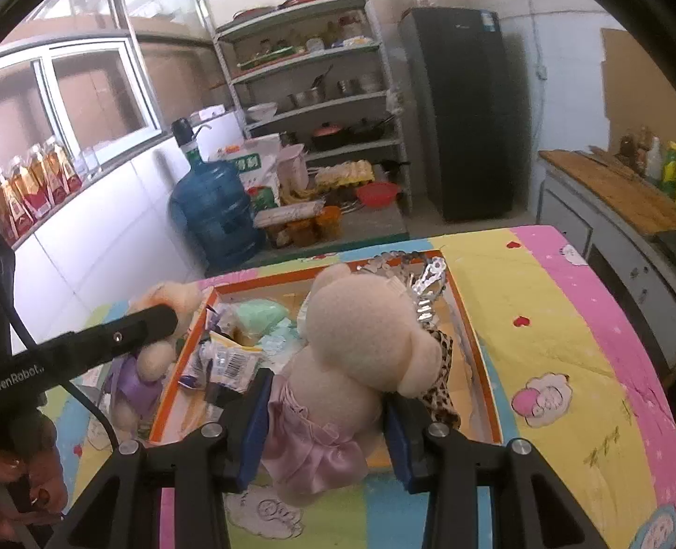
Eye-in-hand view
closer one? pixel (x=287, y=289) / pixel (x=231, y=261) pixel (x=287, y=289)
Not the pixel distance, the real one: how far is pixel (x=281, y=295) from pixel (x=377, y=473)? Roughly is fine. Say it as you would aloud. twenty-five centimetres
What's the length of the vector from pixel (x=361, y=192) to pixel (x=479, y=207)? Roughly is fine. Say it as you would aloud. one hundred eleven centimetres
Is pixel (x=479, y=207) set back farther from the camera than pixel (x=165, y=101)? yes
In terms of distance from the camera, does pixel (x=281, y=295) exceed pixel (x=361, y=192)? no
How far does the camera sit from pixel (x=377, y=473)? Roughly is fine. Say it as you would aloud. eighteen centimetres
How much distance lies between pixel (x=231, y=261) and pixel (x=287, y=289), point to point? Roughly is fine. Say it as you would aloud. eighty-one centimetres
